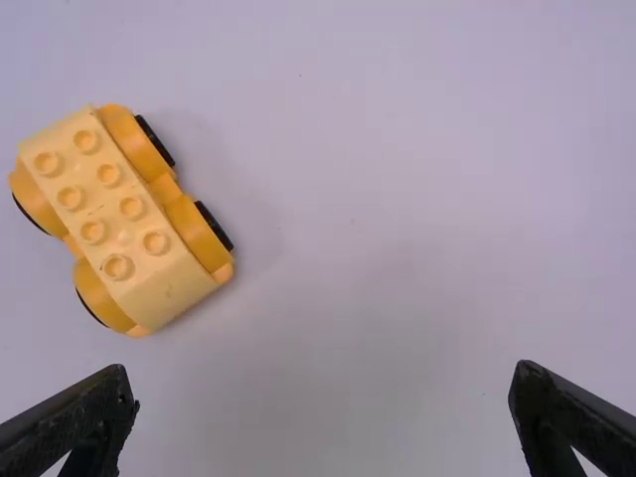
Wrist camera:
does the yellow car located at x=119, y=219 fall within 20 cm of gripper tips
Yes
